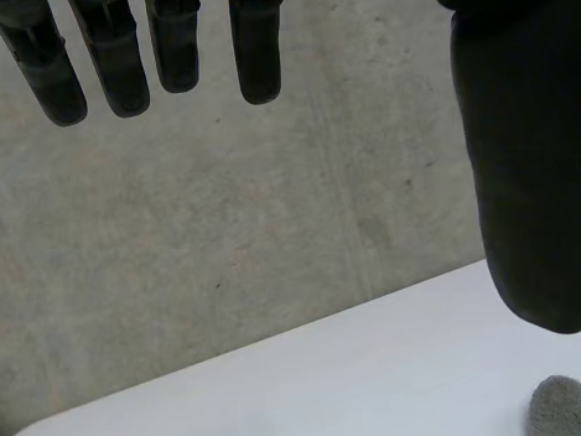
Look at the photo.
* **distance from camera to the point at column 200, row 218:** 25.9 inches
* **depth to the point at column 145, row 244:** 25.5 inches
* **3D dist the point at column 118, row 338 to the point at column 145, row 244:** 5.5 inches
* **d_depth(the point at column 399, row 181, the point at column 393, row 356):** 5.7 inches
